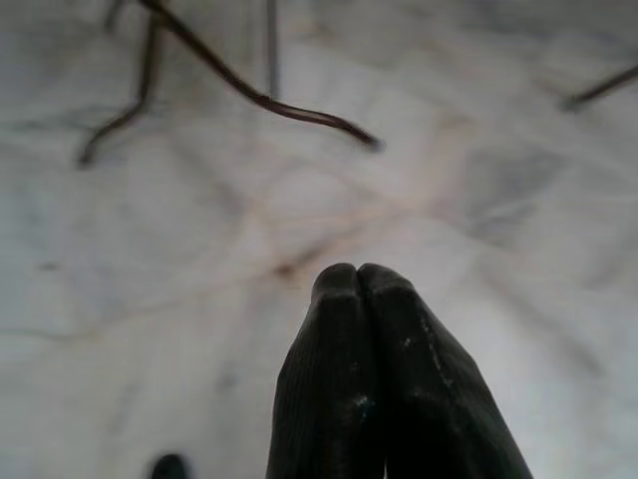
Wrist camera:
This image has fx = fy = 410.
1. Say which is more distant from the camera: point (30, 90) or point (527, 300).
point (30, 90)
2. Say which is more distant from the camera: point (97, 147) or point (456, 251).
point (97, 147)
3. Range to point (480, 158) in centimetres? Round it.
The depth is 84 centimetres.
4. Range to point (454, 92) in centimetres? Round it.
It's 90 centimetres away.
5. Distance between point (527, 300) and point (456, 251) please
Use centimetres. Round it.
About 16 centimetres, straight-line.
